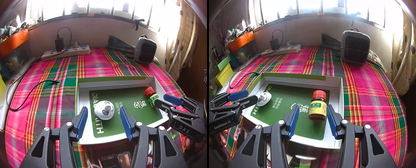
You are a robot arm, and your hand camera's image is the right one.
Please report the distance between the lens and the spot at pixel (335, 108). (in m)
I'd say 0.160 m.
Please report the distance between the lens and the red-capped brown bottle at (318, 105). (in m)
I'd say 0.136 m.
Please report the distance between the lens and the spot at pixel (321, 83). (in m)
I'd say 0.196 m.
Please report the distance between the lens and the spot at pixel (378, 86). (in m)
I'd say 0.196 m.
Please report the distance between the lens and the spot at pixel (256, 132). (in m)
I'd say 0.055 m.
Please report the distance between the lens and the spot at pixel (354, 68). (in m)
I'd say 0.263 m.
